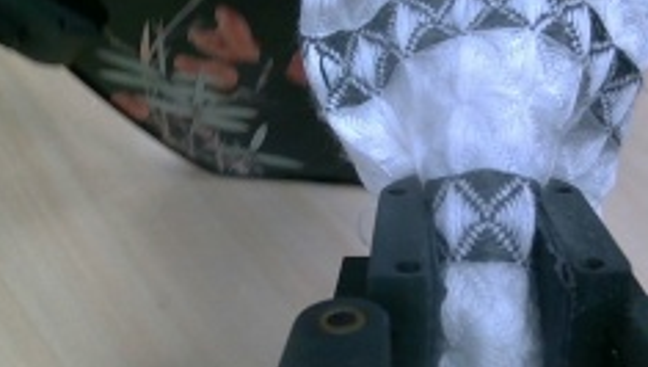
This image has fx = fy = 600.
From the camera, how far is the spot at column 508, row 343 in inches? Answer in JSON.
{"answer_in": 3.1}
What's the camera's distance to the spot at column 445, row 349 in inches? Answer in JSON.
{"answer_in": 3.1}
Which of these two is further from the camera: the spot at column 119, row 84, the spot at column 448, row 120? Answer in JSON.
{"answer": "spot at column 119, row 84"}
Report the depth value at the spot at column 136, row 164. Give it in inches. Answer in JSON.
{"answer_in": 11.1}
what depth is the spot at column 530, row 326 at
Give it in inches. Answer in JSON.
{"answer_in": 3.1}
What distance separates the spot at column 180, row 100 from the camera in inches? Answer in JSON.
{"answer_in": 9.0}
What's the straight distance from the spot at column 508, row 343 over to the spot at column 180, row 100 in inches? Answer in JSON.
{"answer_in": 6.9}
